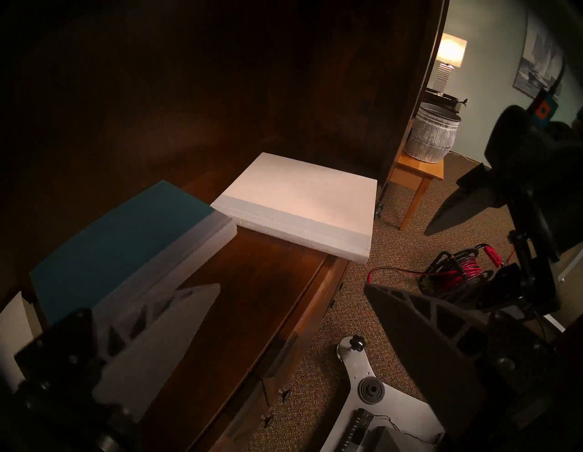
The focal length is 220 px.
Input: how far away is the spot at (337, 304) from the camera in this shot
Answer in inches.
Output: 42.0in
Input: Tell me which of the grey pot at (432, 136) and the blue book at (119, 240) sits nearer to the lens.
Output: the blue book
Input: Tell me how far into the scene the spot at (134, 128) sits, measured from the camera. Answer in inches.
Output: 10.5in
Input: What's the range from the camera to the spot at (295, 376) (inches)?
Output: 32.7in
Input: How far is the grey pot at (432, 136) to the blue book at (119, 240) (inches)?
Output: 53.9in
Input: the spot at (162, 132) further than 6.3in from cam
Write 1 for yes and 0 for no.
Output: 1
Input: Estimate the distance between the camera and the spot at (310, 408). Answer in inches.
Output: 29.7in
